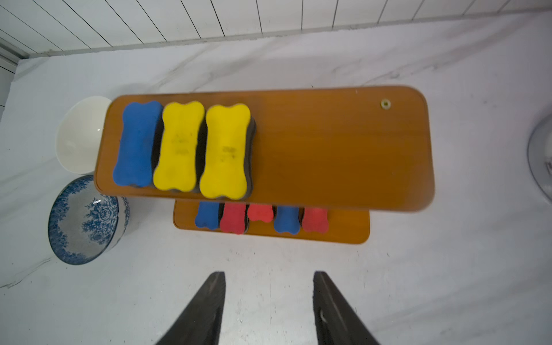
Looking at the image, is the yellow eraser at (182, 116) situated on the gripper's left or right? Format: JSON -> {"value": "left"}
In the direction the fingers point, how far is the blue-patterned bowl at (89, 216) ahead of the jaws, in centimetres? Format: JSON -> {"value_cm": 19.4}
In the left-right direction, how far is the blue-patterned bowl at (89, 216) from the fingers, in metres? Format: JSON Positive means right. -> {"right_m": -0.304}
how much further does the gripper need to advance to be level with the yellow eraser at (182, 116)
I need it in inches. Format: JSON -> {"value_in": 4.1}
